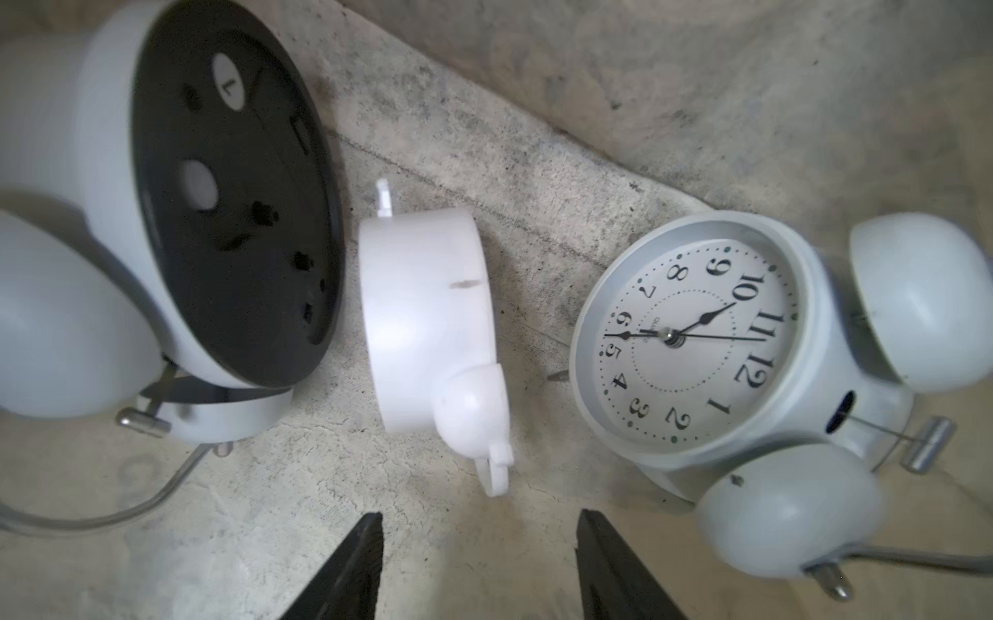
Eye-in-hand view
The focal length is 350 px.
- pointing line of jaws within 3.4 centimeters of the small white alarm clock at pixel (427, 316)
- No.
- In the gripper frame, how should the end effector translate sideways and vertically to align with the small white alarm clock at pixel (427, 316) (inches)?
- Left by 0.7 inches; up by 1.6 inches.
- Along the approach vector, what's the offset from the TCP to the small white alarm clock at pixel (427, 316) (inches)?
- 1.4 inches.
